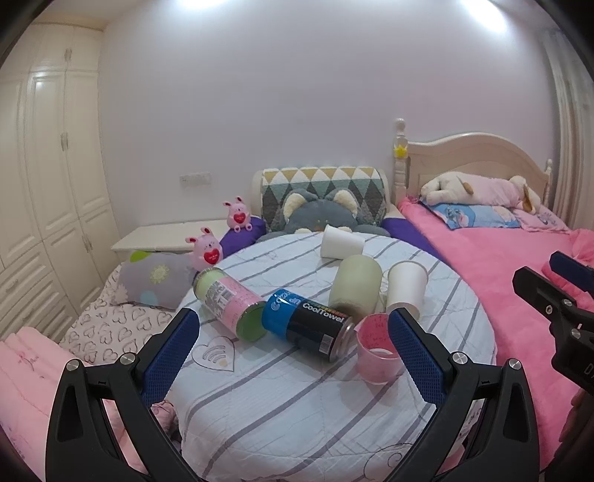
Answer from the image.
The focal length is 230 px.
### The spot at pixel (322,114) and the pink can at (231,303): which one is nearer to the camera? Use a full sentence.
Of the pink can at (231,303) and the spot at pixel (322,114), the one nearer the lens is the pink can at (231,303).

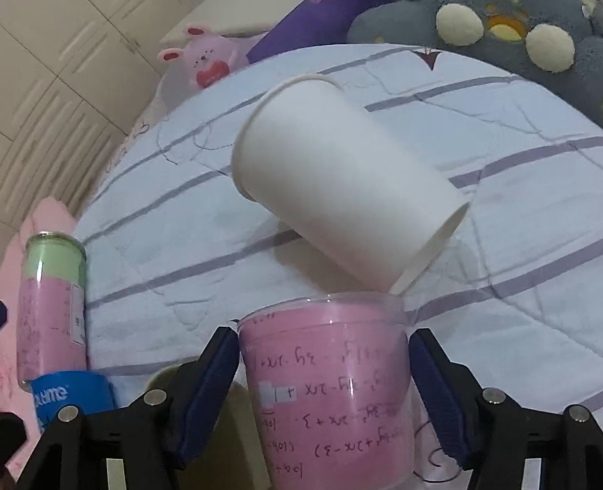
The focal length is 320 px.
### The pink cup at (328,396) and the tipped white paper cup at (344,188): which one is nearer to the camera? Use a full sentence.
Of the tipped white paper cup at (344,188) and the pink cup at (328,396), the one nearer the lens is the pink cup.

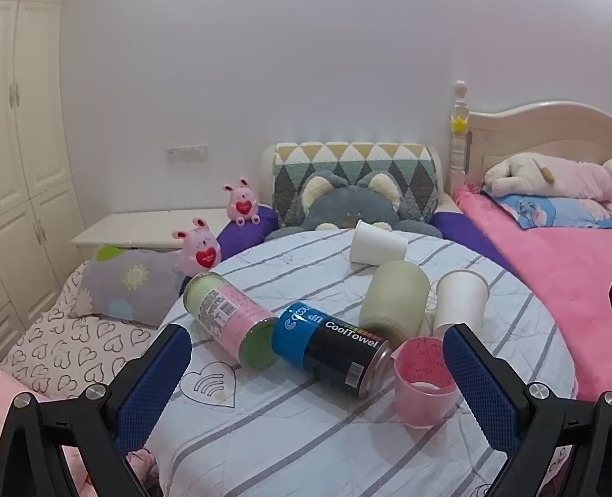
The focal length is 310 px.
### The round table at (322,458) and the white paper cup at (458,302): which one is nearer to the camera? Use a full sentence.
Of the white paper cup at (458,302) and the round table at (322,458), the one nearer the lens is the round table.

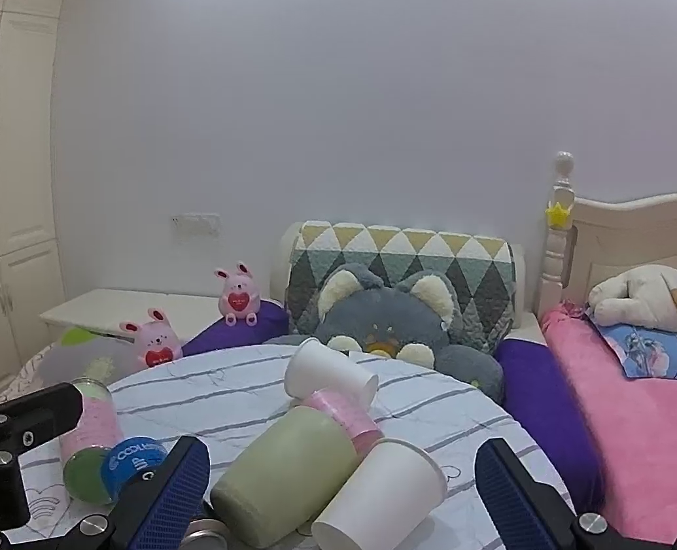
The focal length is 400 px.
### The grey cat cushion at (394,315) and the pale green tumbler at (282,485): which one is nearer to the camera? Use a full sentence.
Of the pale green tumbler at (282,485) and the grey cat cushion at (394,315), the one nearer the lens is the pale green tumbler.

